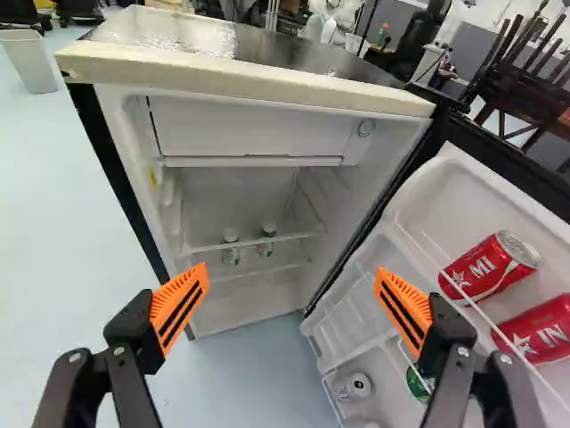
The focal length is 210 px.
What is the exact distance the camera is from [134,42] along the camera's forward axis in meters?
0.209

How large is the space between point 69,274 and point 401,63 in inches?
111.91

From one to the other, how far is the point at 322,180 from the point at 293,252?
287mm

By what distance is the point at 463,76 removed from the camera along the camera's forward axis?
247.1 centimetres

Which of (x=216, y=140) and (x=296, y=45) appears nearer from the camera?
(x=216, y=140)

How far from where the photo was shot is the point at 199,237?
22.46 inches

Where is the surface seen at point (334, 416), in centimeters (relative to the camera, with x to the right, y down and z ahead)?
(12.1, 58.2, 62.9)

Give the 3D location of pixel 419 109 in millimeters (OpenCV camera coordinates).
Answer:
(181, -165, 306)

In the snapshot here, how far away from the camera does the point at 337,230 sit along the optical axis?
58.3 cm

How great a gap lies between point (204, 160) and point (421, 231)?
1.264 feet

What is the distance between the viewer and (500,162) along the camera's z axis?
26.0cm

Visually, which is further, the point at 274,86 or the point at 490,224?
the point at 490,224

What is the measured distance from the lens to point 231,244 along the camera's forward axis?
54.8 cm

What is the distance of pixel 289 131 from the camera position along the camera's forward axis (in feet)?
1.180

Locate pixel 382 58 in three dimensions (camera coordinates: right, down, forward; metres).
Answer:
(0.916, -1.701, 2.171)

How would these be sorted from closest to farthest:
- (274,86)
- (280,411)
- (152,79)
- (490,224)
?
(152,79)
(274,86)
(490,224)
(280,411)

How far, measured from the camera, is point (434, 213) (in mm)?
341

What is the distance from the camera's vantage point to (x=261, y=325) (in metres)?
0.758

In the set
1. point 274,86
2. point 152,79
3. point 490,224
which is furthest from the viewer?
point 490,224

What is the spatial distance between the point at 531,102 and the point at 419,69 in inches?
28.24

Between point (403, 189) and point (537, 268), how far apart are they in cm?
16.8

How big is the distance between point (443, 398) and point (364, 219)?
16.35 inches

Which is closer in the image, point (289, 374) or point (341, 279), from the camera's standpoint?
point (341, 279)
